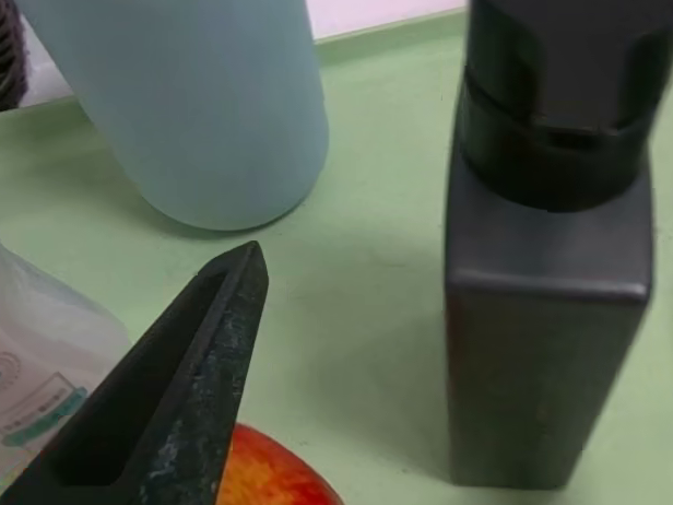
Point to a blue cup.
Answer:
[182, 54]

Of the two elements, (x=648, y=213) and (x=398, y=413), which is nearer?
(x=648, y=213)

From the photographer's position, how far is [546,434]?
0.152 m

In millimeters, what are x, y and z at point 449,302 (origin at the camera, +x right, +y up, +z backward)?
(19, -8, -117)

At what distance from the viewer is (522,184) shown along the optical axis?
4.45 inches

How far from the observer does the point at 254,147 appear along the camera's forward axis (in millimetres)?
214

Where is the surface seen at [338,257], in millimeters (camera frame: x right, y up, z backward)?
(1, -2, -242)

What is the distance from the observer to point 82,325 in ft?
0.594

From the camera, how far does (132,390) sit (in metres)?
0.093

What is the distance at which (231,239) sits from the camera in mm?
253

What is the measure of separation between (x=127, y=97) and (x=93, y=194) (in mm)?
90

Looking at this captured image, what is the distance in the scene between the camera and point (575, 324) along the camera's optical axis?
0.113 m

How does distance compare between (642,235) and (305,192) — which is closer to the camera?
(642,235)

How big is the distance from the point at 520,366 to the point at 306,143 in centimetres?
12.5

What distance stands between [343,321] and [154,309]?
0.062m

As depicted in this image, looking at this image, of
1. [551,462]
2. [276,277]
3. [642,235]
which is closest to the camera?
[642,235]

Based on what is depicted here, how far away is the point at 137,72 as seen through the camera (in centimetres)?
18.5

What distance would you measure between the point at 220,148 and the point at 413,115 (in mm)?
93

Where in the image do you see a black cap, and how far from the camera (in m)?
(582, 15), 0.095 m
